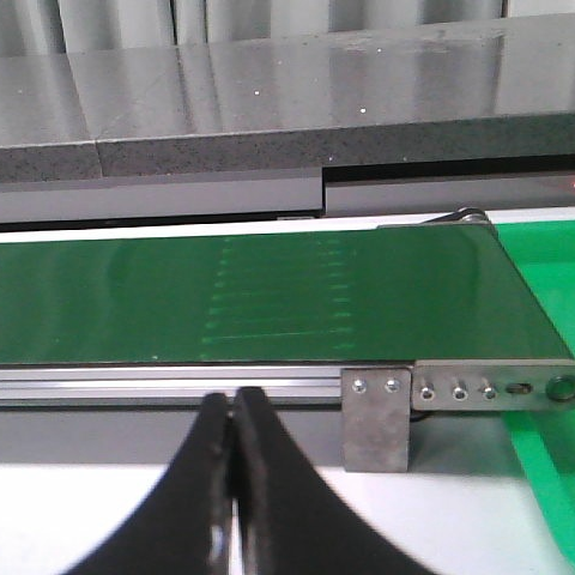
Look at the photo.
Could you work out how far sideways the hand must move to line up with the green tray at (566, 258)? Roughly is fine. Best guess: 26 cm to the right.
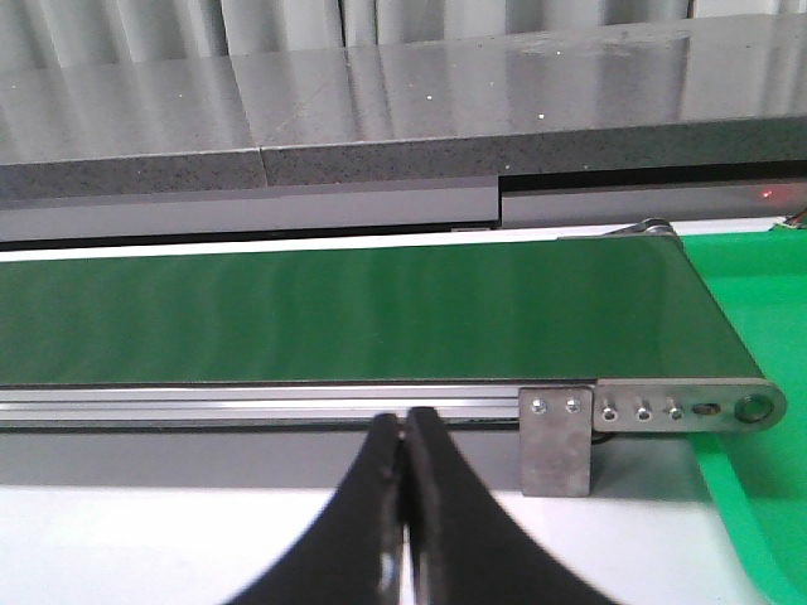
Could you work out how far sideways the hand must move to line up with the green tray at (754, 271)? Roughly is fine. Best guess: 26 cm to the right.
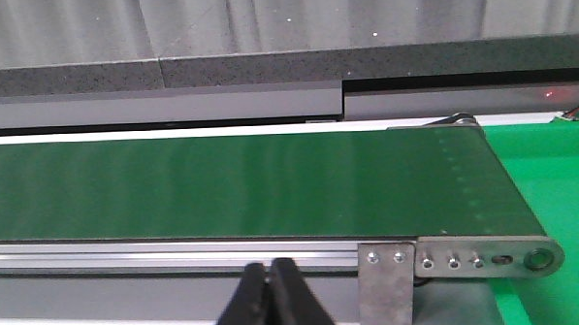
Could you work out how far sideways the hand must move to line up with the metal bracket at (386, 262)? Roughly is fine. Best guess: 7 cm to the right.
